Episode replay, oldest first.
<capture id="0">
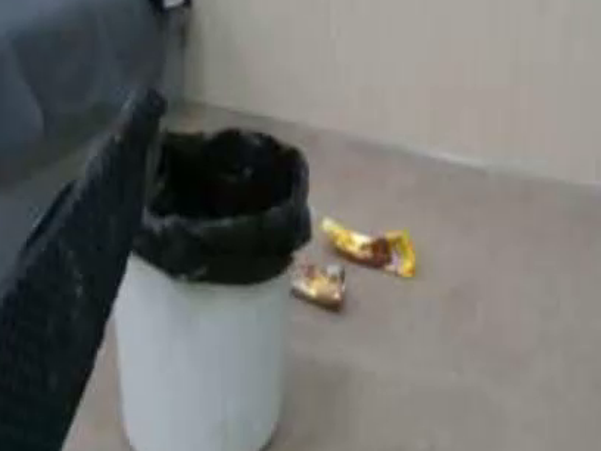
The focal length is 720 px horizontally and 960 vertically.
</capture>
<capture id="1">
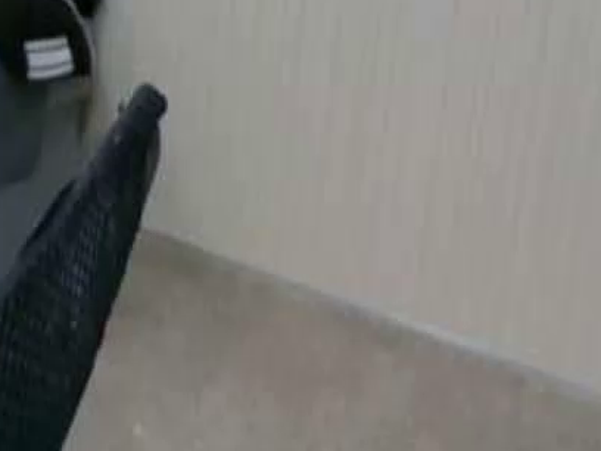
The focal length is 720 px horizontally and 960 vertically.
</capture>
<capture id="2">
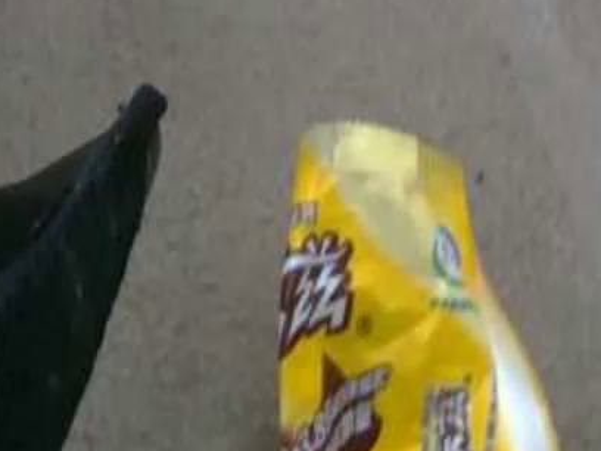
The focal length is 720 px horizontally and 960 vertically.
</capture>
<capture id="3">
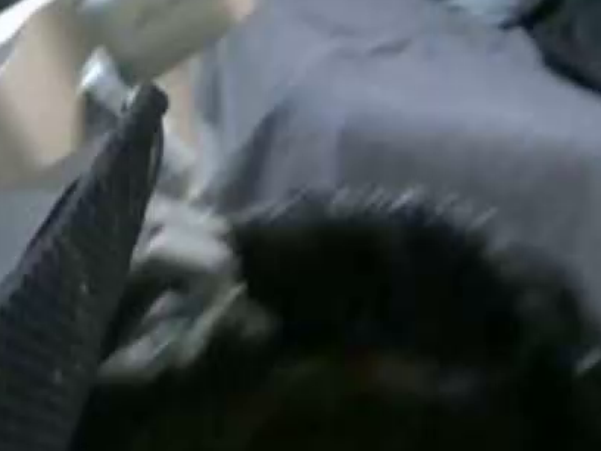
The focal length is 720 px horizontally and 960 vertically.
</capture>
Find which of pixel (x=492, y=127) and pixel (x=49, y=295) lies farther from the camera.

pixel (x=492, y=127)

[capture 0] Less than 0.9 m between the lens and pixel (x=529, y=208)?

no

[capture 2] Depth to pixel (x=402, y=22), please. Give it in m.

0.28 m

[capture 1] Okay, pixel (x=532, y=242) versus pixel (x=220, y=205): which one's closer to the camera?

pixel (x=532, y=242)

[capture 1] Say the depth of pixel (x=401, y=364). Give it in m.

1.14 m

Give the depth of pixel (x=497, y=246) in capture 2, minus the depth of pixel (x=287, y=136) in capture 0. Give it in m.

-1.66 m

